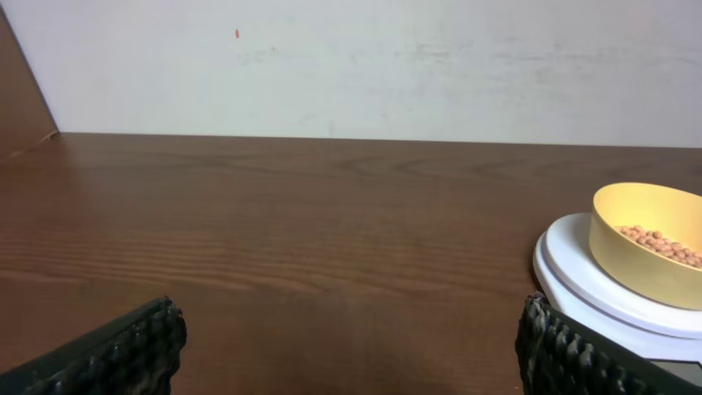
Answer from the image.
Quick check: fingertips to the scale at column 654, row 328, along the approach axis, how far?
The scale: 11.8 cm.
How far away from the fingertips is the small round pale yellow bowl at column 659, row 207?
Something like 35.3 cm.
In the wrist cam, what up/down offset separates the end effector's pointing axis from the scale?
Roughly 12.6 cm down.
The scale on the left side of the tool?
No.
